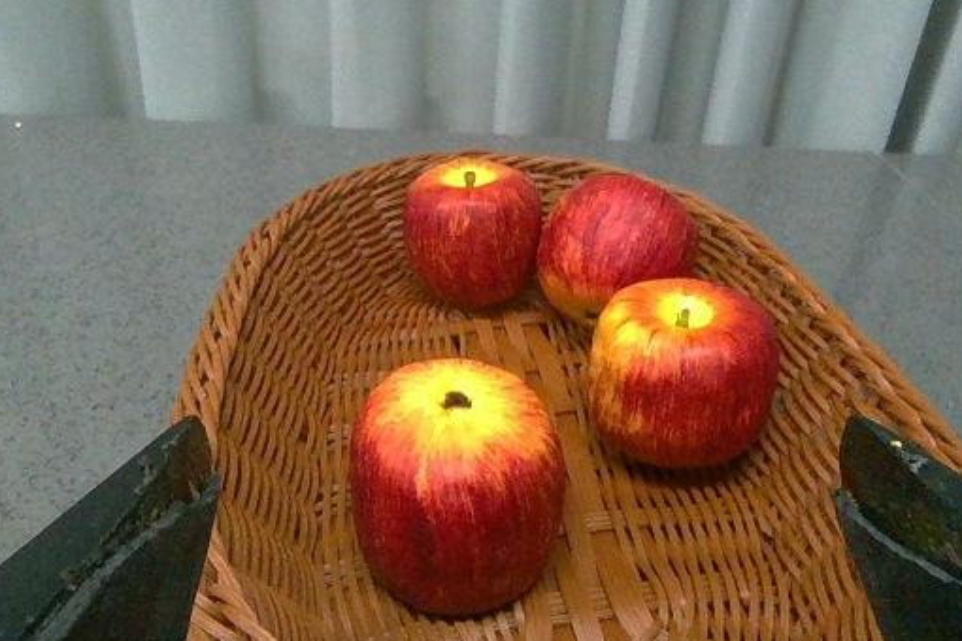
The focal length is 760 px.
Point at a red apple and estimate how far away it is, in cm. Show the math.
Location: (455, 447)
Edge pixels: (457, 359), (457, 613)
Apparent span = 613 - 359 = 254 px
Actual span ≈ 7.7 cm
Distance from the camera = focal length · actual span / apparent span = 760 · 7.7 / 254 = 23.0 cm
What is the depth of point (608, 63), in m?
0.65
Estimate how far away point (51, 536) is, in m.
0.07
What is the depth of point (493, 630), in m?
0.23
